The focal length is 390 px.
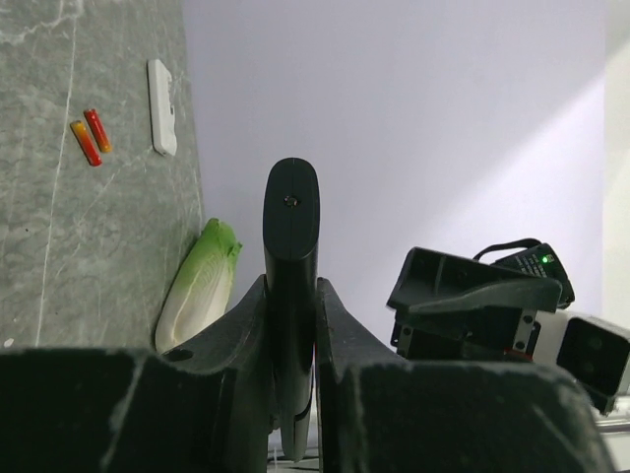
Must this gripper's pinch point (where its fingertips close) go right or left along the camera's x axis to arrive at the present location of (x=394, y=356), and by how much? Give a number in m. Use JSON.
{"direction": "right", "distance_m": 0.022}

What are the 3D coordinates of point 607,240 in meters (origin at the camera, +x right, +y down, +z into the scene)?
(0.700, 0.005, 0.907)

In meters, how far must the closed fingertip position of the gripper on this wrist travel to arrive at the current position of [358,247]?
0.668

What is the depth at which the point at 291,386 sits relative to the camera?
0.131m

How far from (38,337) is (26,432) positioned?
12.32 inches

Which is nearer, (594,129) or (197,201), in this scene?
(197,201)

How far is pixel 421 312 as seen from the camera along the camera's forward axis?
22.5cm

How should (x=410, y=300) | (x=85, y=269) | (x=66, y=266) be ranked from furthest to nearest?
(x=85, y=269)
(x=66, y=266)
(x=410, y=300)

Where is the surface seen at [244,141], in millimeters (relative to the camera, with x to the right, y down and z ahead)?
(-142, -201, 794)

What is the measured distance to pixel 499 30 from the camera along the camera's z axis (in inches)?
31.15

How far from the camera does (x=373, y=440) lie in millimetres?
30

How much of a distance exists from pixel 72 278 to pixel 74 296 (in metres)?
0.015

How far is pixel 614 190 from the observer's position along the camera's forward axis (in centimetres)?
89.7

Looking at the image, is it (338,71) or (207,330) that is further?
(338,71)

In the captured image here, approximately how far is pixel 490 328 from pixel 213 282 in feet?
1.226

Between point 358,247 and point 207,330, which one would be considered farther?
point 358,247

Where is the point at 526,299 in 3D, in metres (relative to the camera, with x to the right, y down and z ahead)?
(0.138, 0.039, 0.248)

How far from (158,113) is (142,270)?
22.1 cm

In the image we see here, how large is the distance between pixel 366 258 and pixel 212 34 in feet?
1.835

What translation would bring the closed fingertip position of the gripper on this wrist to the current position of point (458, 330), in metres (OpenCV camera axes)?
(0.110, 0.048, 0.127)

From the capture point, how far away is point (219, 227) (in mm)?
667

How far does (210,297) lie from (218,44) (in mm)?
550

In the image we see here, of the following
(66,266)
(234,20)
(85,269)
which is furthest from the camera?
(234,20)

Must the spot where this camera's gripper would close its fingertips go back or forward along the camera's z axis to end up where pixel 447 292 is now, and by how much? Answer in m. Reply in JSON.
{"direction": "forward", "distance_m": 0.104}

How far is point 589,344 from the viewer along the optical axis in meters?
0.262

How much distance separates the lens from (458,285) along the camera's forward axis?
0.265 meters

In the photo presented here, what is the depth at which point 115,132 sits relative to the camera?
1.408 ft
